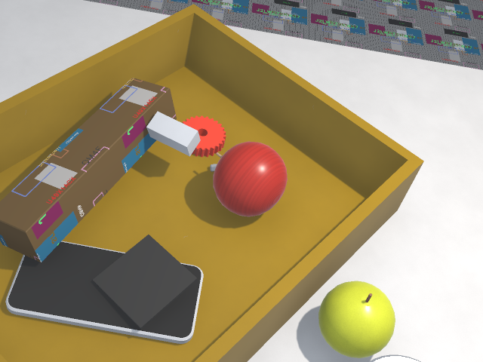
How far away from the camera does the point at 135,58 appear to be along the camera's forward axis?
69.9 cm

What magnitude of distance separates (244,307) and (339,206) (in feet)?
0.52

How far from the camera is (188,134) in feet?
2.07

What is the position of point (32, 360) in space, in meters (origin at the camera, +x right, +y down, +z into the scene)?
(-0.162, 0.139, 0.530)

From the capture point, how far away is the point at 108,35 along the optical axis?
0.80 m

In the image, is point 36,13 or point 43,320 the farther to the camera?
point 36,13

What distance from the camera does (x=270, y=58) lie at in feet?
2.31

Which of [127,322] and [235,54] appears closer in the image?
[127,322]

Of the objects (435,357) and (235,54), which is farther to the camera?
(235,54)

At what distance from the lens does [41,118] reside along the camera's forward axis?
640 millimetres

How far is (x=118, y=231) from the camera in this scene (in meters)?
0.62

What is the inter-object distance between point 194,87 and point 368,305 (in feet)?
1.10

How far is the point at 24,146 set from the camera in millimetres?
646

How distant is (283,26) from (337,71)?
52.91 inches

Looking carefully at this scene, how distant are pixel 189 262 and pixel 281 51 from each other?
334 mm

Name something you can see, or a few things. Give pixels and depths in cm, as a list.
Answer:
- gear (207, 135): 70.2 cm
- phone (85, 302): 56.0 cm

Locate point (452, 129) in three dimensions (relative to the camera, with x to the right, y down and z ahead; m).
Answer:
(0.244, -0.060, 0.792)

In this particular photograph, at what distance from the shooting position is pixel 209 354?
0.48 m
